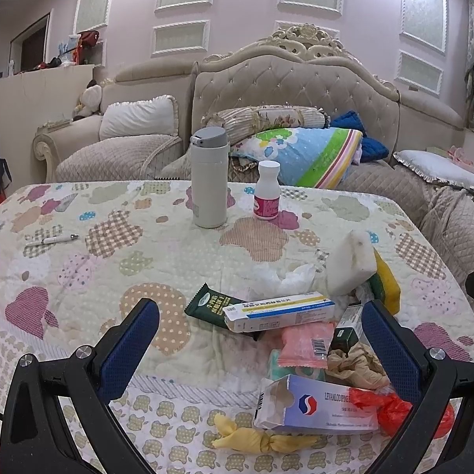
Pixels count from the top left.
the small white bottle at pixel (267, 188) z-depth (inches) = 17.3
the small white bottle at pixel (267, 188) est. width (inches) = 1.9
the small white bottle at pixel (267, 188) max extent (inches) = 4.4
